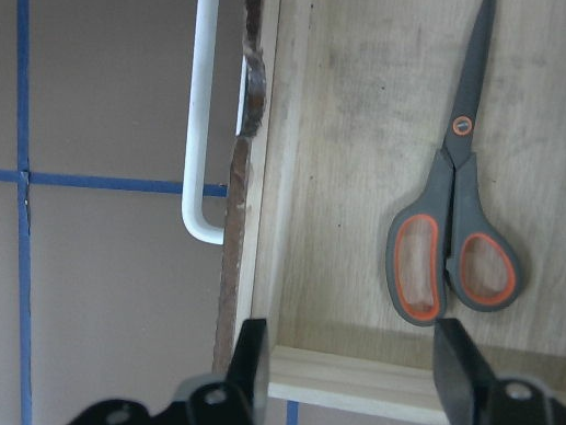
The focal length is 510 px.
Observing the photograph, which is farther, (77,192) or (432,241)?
(77,192)

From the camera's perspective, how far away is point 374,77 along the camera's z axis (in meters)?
0.294

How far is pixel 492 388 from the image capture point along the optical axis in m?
0.112

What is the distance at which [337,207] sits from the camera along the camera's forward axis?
306mm

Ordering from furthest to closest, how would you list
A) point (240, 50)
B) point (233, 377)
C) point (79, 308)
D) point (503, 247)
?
point (79, 308) > point (240, 50) > point (503, 247) > point (233, 377)

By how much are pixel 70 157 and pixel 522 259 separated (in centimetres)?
35.8

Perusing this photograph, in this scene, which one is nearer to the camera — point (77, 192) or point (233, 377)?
point (233, 377)

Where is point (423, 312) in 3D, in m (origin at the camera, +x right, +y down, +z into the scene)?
(0.082, 0.059, 0.295)

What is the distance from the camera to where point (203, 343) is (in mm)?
441

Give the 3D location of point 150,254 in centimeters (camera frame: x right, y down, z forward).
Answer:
(-11.2, 3.6, 43.8)

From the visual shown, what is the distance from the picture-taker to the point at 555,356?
0.288 metres

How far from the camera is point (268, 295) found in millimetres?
290

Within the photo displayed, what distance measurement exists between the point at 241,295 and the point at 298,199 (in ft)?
0.246

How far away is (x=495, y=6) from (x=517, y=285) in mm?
158

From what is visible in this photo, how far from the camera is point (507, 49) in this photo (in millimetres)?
277

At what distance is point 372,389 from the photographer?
0.285 meters

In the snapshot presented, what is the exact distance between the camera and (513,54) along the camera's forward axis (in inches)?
10.89

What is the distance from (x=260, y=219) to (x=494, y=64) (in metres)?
0.159

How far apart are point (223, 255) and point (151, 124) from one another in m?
0.210

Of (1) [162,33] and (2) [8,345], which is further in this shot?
(2) [8,345]

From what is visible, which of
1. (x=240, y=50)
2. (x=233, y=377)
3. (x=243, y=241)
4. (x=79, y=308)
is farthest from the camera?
(x=79, y=308)

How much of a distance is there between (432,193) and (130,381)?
31.5cm

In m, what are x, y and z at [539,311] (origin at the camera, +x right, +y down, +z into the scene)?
(0.148, 0.058, 0.287)
